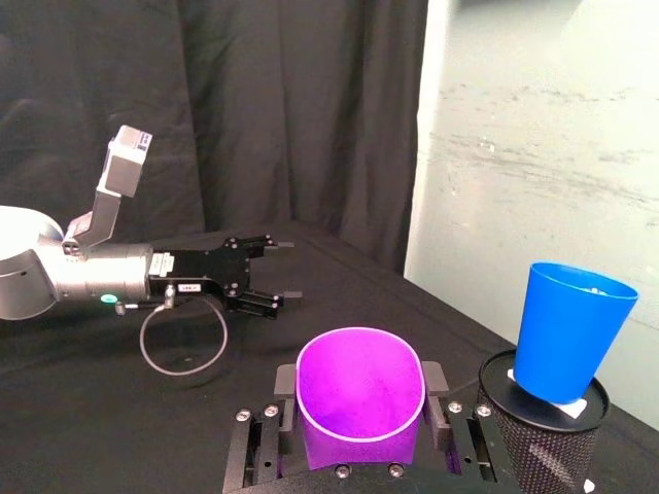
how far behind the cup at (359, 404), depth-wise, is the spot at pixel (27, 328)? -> Approx. 336 millimetres
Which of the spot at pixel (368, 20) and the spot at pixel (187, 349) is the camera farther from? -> The spot at pixel (368, 20)
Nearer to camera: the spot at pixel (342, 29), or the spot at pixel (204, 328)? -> The spot at pixel (204, 328)
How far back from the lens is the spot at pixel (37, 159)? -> Approx. 685 millimetres
